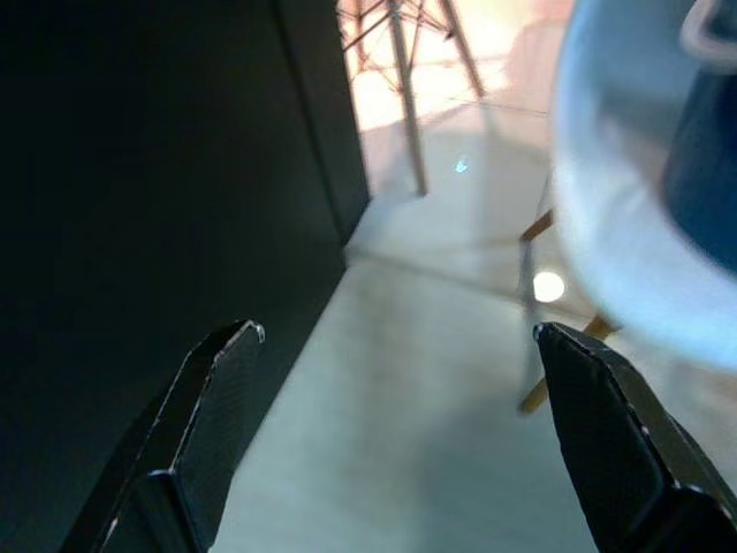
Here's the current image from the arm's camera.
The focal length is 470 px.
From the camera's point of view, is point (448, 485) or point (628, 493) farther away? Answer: Point (448, 485), by depth.
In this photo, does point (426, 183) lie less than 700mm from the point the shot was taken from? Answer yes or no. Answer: no
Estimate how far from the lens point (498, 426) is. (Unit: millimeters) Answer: Point (498, 426) sits about 784mm away.
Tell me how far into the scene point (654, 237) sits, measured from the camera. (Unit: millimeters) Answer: Somewhere near 415mm.
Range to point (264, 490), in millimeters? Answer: About 782mm from the camera.
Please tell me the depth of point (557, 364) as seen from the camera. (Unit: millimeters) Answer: That's 100mm.
